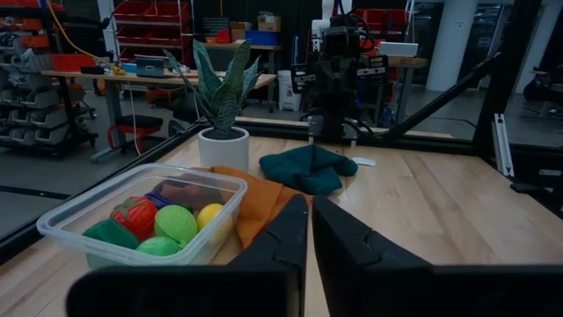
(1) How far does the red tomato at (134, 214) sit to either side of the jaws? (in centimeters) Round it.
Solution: 19 centimeters left
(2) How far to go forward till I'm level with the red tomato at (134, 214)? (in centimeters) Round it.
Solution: approximately 20 centimeters
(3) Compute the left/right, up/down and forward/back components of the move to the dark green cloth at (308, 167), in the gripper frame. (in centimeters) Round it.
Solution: 3 centimeters right, 12 centimeters down, 36 centimeters forward
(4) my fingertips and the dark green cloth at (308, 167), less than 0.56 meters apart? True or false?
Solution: true
